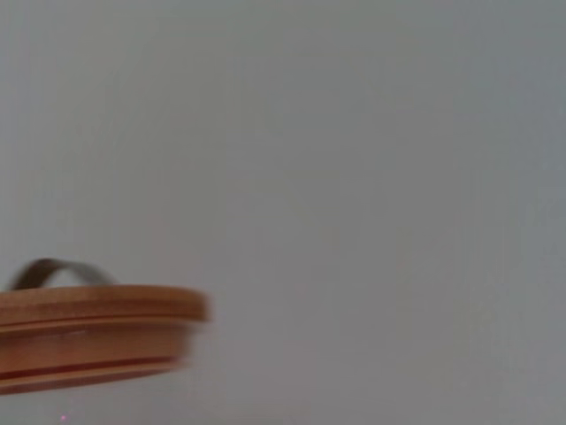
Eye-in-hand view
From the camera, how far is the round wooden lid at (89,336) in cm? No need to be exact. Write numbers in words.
twenty-one centimetres
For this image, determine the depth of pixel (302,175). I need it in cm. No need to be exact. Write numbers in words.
forty-one centimetres
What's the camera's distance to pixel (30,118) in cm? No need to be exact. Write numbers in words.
forty-nine centimetres
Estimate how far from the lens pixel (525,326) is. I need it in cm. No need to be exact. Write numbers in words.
thirty-four centimetres
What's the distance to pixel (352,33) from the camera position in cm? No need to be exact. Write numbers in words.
forty-one centimetres
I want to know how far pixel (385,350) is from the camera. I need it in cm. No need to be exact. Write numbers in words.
thirty-six centimetres
